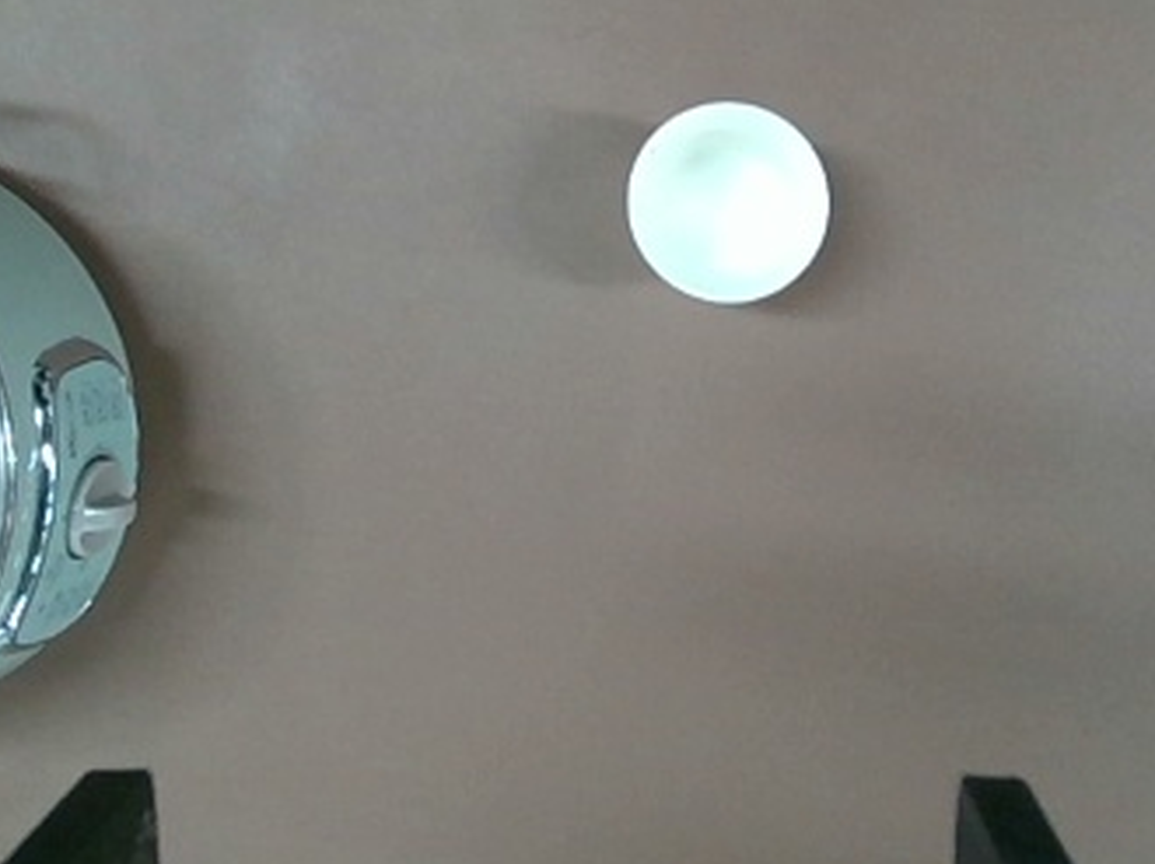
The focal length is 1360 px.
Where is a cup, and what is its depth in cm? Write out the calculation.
Location: (726, 183)
Opposite edges: (628, 202), (827, 202)
Apparent span = 827 - 628 = 199 px
True span: about 7.7 cm
Distance = focal length * true span / apparent span = 1360 * 7.7 / 199 = 52.6 cm
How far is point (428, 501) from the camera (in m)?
0.612
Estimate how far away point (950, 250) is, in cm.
60.7
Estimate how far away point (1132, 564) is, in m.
0.615
